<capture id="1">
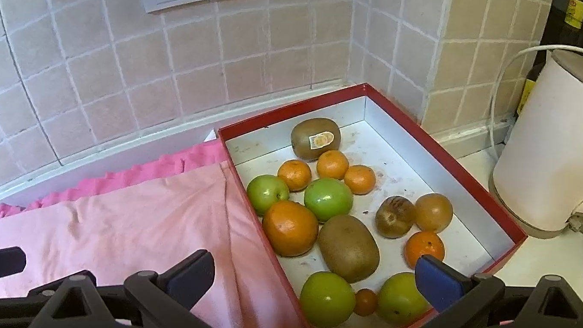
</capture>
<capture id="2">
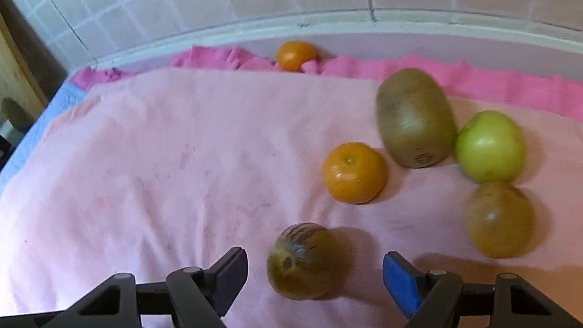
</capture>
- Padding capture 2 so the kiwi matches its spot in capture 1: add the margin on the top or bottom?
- top
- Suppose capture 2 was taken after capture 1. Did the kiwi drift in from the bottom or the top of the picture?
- the bottom
